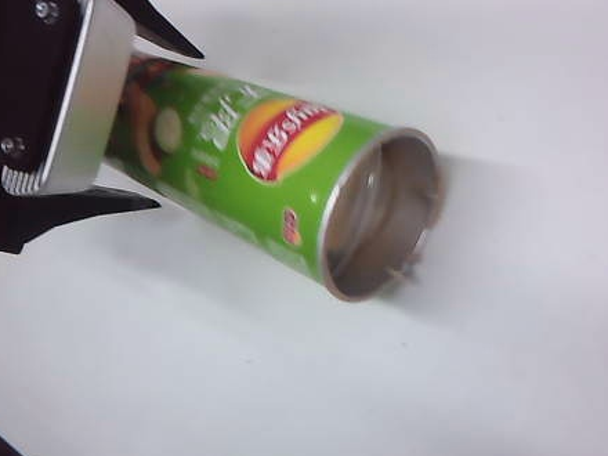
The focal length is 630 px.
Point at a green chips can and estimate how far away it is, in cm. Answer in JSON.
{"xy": [332, 191], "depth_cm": 21.6}
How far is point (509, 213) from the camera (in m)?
0.24
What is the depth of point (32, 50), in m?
0.21
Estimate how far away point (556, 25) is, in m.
0.25
